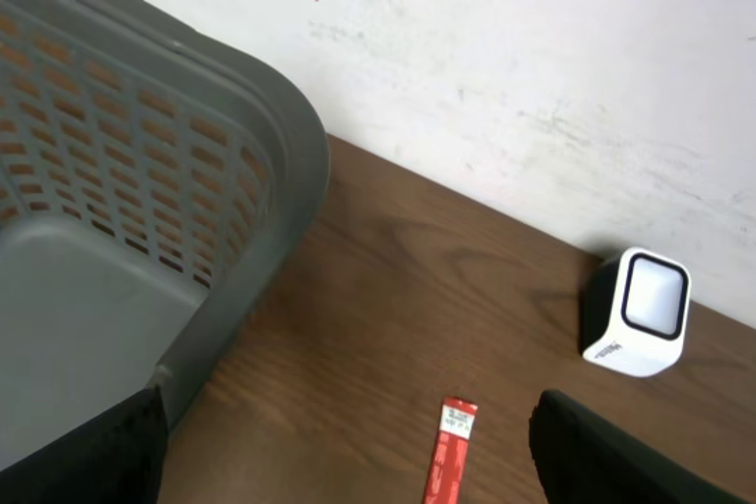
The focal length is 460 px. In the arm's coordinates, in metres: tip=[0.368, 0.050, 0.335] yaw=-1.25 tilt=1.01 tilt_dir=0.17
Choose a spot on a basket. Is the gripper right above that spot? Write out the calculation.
Basket: pixel (112, 149)
Going straight down, the gripper lands at: (247, 492)
Error right in the picture: about -0.130 m
Error up in the picture: about 0.205 m
Picture right, in the arm's axes = (cos(yaw), sin(yaw)) = (cos(-1.25), sin(-1.25)) = (0.315, -0.949)
Picture up, in the arm's axes = (-sin(yaw), cos(yaw)) = (0.949, 0.315)
Move = error right * picture right + error up * picture up = -0.130 * (0.315, -0.949) + 0.205 * (0.949, 0.315) = (0.154, 0.188) m
Goal = tip + move = (0.368, 0.050) + (0.154, 0.188) = (0.522, 0.238) m
Length of the move = sqrt(0.154^2 + 0.188^2) = 0.243 m
Lined up (within 0.02 m)? 0.243 >= 0.02, so no
